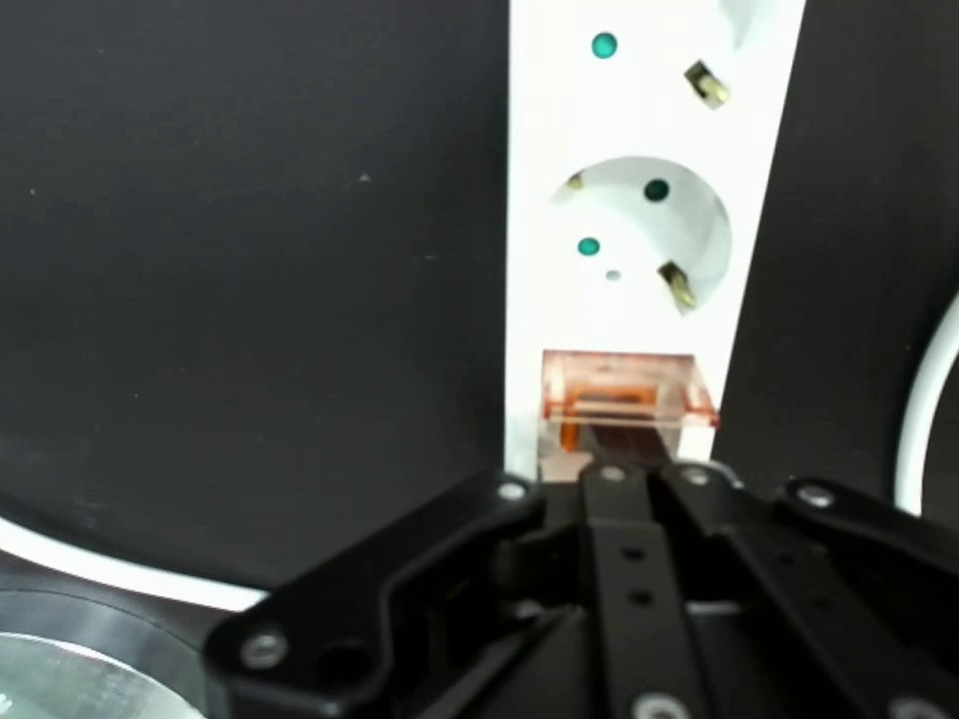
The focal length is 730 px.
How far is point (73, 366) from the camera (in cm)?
22.3
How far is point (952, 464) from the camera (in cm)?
21.5
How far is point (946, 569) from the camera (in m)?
0.102
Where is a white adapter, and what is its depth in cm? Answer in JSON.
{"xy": [599, 351], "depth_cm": 17.0}
